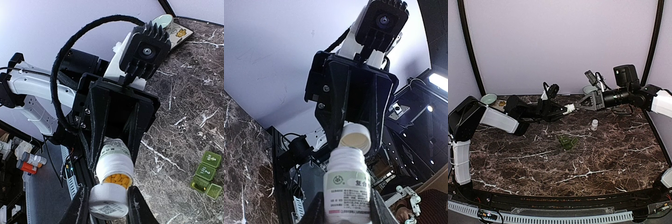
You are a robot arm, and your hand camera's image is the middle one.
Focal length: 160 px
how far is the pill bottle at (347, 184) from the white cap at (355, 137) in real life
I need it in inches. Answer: ~1.6 in
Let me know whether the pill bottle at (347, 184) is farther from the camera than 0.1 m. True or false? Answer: False.
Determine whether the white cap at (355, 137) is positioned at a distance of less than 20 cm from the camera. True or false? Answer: True.
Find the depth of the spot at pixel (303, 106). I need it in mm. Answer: It's about 732 mm away.
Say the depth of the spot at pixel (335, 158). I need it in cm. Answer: Close to 9.4 cm.
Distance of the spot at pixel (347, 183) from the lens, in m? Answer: I'd say 0.079 m.
